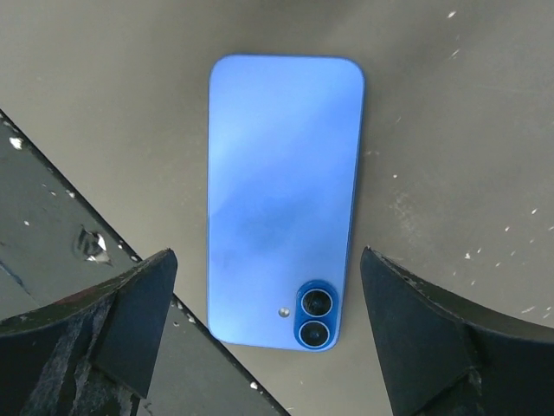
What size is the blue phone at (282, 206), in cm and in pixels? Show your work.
True size ≈ 14.5 cm
Edge pixels: (279, 348), (287, 57)
Apparent size = √((287 − 279)² + (348 − 57)²) = 291 px
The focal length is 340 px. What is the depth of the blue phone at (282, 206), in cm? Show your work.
Depth = focal length × true size ÷ apparent size = 340 × 14.5 ÷ 291 = 16.9 cm
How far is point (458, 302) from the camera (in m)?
0.09
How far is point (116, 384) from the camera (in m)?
0.09
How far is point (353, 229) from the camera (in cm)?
17.0
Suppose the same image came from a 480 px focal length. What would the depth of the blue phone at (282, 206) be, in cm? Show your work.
Depth = focal length × true size ÷ apparent size = 480 × 14.5 ÷ 291 = 23.9 cm
